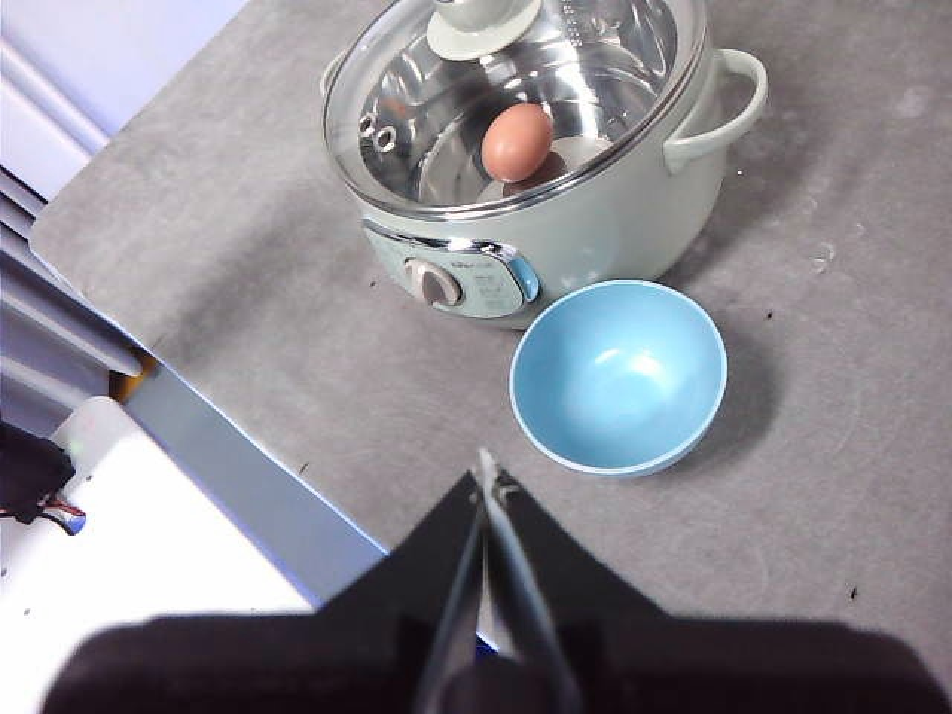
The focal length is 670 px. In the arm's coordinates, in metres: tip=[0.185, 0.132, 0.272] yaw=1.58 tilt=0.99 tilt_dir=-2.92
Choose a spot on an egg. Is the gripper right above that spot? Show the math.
Egg: at (516, 142)
Going straight down, the gripper lands at: (634, 681)
Gap right in the image ≈ -0.030 m
Gap up in the image ≈ 0.307 m
Image right, in the arm's axes = (cos(yaw), sin(yaw)) = (cos(1.58), sin(1.58)) = (-0.009, 1.000)
Image up, in the arm's axes = (-sin(yaw), cos(yaw)) = (-1.000, -0.009)
Move = gap right × image right + gap up × image up = -0.030 × (-0.009, 1.000) + 0.307 × (-1.000, -0.009) = (-0.307, -0.033) m
Target = tip + move = (0.185, 0.132) + (-0.307, -0.033) = (-0.122, 0.099) m
Distance to move = √((-0.307)² + (-0.033)²) = 0.309 m
Lined up (within 0.02 m)? 0.309 ≥ 0.02, so no
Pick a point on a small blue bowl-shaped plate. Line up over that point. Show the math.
Small blue bowl-shaped plate: at (619, 371)
Going straight down, the gripper lands at: (634, 681)
Gap right in the image ≈ 0.013 m, after correcting for the viewing angle (in raw pixels, the point is left of the landing spot)
Gap up in the image ≈ 0.174 m
Image right, in the arm's axes = (cos(yaw), sin(yaw)) = (cos(1.58), sin(1.58)) = (-0.009, 1.000)
Image up, in the arm's axes = (-sin(yaw), cos(yaw)) = (-1.000, -0.009)
Move = gap right × image right + gap up × image up = 0.013 × (-0.009, 1.000) + 0.174 × (-1.000, -0.009) = (-0.174, 0.011) m
Target = tip + move = (0.185, 0.132) + (-0.174, 0.011) = (0.011, 0.143) m
Distance to move = √((-0.174)² + 0.011²) = 0.174 m
Lined up already (within 0.02 m)? 0.174 ≥ 0.02, so no
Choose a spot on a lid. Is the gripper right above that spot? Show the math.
Lid: at (603, 63)
Going straight down, the gripper lands at: (634, 681)
Gap right in the image ≈ 0.031 m, after correcting for the viewing angle (in raw pixels, the point is left of the landing spot)
Gap up in the image ≈ 0.362 m
Image right, in the arm's axes = (cos(yaw), sin(yaw)) = (cos(1.58), sin(1.58)) = (-0.009, 1.000)
Image up, in the arm's axes = (-sin(yaw), cos(yaw)) = (-1.000, -0.009)
Move = gap right × image right + gap up × image up = 0.031 × (-0.009, 1.000) + 0.362 × (-1.000, -0.009) = (-0.362, 0.028) m
Target = tip + move = (0.185, 0.132) + (-0.362, 0.028) = (-0.177, 0.160) m
Distance to move = √((-0.362)² + 0.028²) = 0.363 m
Lined up (within 0.02 m)? 0.363 ≥ 0.02, so no
